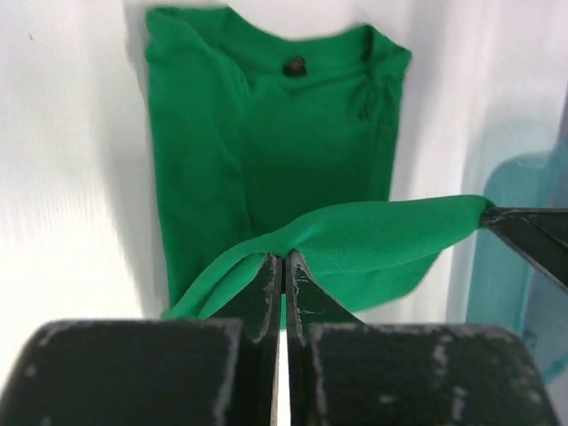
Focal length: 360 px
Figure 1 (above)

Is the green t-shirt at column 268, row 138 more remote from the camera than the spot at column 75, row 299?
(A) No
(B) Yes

(B) Yes

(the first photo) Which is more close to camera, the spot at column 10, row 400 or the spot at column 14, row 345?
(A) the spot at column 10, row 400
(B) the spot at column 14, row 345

(A) the spot at column 10, row 400

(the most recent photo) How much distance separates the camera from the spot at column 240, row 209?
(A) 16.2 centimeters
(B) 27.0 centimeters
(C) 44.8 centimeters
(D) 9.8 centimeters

(B) 27.0 centimeters

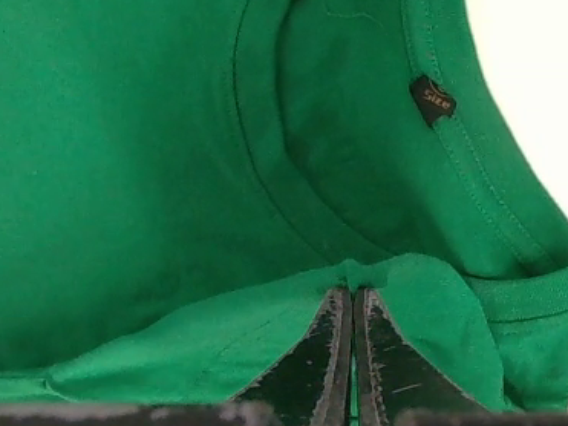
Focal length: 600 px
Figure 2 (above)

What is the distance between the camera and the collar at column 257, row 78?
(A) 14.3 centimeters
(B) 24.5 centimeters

(B) 24.5 centimeters

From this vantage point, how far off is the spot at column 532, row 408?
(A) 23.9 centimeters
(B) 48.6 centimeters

(A) 23.9 centimeters

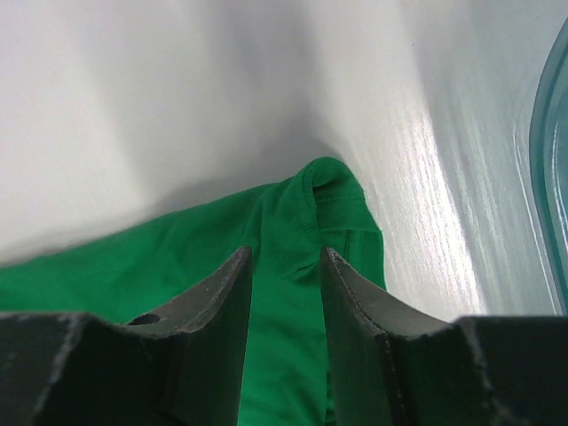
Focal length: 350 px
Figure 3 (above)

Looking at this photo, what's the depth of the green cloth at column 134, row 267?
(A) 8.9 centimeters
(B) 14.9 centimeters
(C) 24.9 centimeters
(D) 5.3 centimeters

(C) 24.9 centimeters

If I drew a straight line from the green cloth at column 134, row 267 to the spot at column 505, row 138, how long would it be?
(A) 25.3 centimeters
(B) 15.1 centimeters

(A) 25.3 centimeters

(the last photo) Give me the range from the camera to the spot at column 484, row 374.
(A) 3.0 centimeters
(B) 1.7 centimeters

(A) 3.0 centimeters

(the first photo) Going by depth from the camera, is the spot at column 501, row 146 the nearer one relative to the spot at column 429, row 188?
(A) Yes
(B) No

(B) No

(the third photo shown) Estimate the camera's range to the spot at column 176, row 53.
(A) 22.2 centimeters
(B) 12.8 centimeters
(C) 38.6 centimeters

(A) 22.2 centimeters

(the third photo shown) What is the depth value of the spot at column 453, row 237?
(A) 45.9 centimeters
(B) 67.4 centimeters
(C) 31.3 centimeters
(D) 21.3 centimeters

(D) 21.3 centimeters

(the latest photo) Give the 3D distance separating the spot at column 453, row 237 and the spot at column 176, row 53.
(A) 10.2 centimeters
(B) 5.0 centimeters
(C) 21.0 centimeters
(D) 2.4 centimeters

(C) 21.0 centimeters

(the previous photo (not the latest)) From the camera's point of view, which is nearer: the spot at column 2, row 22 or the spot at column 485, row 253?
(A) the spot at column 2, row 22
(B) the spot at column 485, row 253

(B) the spot at column 485, row 253

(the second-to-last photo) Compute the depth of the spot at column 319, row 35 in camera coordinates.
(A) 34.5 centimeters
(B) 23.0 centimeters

(B) 23.0 centimeters

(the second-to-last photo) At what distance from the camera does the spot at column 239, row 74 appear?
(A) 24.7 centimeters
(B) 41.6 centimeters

(A) 24.7 centimeters

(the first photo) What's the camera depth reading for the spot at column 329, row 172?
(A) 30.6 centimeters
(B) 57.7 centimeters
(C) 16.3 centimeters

(A) 30.6 centimeters

